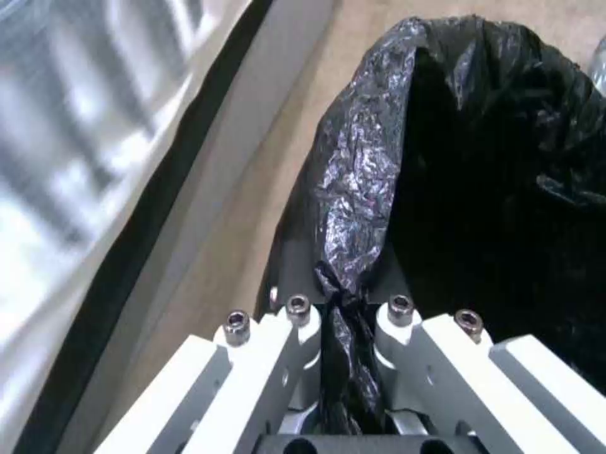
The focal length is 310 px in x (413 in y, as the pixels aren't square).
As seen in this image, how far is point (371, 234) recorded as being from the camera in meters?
0.101

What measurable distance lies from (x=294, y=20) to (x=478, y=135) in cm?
66.3

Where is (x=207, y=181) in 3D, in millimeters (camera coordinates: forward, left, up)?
(584, 184, 70)

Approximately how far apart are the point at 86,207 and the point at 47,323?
0.070m

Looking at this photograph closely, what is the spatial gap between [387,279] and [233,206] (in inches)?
22.95

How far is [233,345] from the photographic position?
0.089 m

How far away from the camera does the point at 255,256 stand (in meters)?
0.592

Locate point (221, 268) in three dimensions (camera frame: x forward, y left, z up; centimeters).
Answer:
(59.0, 15.9, -5.5)

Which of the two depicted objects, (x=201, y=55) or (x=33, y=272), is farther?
(x=201, y=55)

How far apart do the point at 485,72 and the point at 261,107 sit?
0.588 m

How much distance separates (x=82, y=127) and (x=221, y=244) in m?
0.386

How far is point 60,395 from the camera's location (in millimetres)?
304

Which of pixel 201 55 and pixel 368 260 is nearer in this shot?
pixel 368 260

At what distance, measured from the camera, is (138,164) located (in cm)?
28.7

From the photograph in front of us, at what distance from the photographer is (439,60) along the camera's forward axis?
130 millimetres

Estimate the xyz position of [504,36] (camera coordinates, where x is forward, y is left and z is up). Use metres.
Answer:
(0.140, -0.092, 0.067)

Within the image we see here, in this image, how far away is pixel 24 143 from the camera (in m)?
0.206

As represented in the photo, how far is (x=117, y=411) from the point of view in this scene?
0.506m

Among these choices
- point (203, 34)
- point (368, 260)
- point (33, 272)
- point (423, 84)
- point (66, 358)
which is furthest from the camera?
point (203, 34)

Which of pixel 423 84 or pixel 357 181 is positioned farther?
pixel 423 84

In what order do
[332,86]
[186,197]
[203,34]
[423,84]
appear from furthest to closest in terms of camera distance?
[332,86] → [186,197] → [203,34] → [423,84]

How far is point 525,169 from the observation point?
0.541 ft

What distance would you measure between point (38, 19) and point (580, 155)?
33.0 cm
